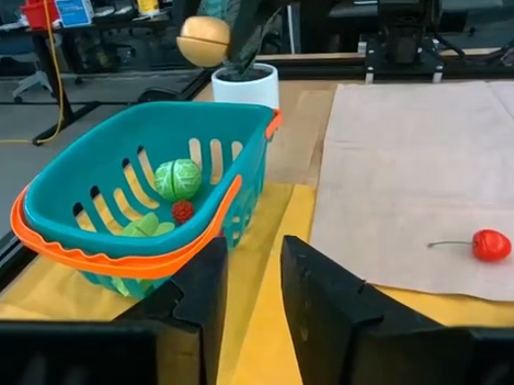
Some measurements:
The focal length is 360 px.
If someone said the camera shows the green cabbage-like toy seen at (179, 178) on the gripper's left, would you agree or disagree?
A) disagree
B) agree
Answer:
B) agree
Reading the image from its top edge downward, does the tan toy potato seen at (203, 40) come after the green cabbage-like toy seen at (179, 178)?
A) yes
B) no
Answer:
B) no
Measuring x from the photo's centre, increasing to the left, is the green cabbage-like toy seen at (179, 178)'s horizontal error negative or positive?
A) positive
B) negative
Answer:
A) positive
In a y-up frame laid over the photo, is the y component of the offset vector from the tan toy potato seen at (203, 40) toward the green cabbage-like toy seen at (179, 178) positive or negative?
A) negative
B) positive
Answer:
A) negative
